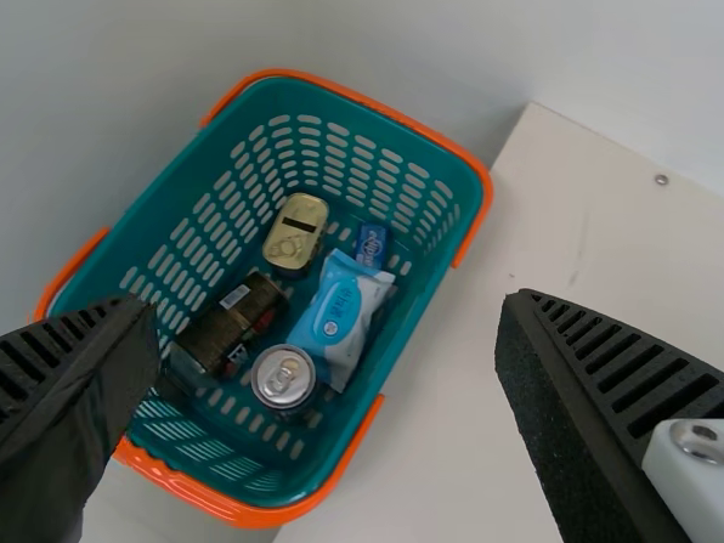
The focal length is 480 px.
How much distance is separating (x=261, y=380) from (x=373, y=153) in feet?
0.902

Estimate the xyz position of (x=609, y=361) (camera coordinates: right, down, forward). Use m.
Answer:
(0.046, 0.017, 0.089)

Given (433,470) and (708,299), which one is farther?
(708,299)

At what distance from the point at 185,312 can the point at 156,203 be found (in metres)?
0.160

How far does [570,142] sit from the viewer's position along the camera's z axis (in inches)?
21.01

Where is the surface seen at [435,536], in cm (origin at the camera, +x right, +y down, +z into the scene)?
(5.9, 21.1, 37.9)

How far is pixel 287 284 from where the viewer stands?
0.591 meters

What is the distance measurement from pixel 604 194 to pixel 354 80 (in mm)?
364

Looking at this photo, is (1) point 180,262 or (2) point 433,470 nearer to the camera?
(2) point 433,470

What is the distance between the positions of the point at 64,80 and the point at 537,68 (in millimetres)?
463

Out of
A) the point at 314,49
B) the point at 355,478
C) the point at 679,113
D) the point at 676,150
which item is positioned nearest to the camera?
the point at 355,478

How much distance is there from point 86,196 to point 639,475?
530 mm

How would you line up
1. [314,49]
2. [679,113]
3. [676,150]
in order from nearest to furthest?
[679,113], [676,150], [314,49]

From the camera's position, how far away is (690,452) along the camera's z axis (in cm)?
6.2

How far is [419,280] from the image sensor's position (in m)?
0.476

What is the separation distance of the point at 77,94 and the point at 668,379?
1.603 feet

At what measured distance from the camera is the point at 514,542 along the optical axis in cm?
38.1

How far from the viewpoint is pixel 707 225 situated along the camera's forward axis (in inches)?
19.95

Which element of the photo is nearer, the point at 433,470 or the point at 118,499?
the point at 433,470

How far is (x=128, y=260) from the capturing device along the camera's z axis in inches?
16.21

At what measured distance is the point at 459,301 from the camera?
0.455m

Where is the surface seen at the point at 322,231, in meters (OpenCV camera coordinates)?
(-0.048, -0.049, 0.578)

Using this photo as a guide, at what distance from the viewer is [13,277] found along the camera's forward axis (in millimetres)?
447
